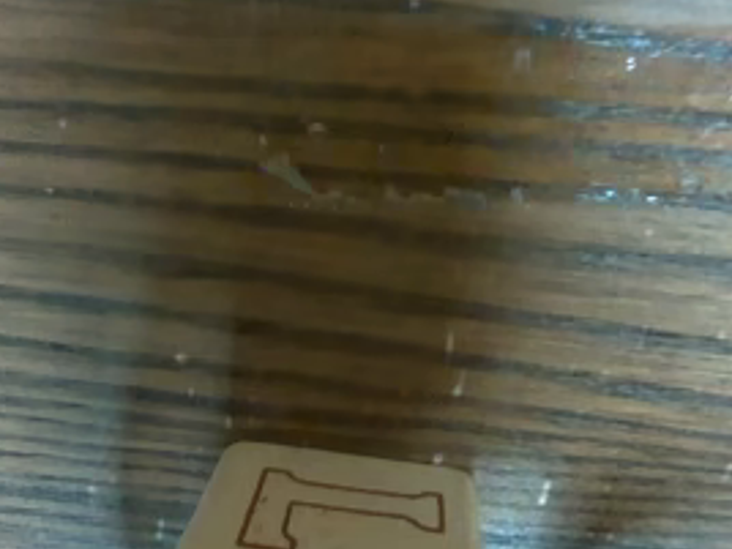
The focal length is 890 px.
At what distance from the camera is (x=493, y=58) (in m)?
0.090

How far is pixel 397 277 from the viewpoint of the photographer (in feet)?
0.316

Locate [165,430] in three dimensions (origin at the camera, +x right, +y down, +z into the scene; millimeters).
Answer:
(-24, 18, 103)

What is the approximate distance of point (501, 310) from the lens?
9.7 centimetres

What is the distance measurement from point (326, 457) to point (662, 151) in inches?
1.92

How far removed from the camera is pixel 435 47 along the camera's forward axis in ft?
0.296

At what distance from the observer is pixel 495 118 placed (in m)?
0.091

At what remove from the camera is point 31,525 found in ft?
0.352

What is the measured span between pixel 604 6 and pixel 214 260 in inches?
1.86

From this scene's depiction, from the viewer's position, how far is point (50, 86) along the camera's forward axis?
93 mm

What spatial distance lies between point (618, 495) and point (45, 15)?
3.20 inches

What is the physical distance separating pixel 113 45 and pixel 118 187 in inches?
0.57

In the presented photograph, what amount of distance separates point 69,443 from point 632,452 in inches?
2.59

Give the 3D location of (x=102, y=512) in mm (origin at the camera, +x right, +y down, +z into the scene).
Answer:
(-32, 29, 106)

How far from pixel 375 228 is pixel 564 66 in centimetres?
2.5

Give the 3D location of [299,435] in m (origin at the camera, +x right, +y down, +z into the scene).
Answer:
(-0.008, 0.019, 0.102)

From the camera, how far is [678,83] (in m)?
0.090

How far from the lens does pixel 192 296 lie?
0.098 m
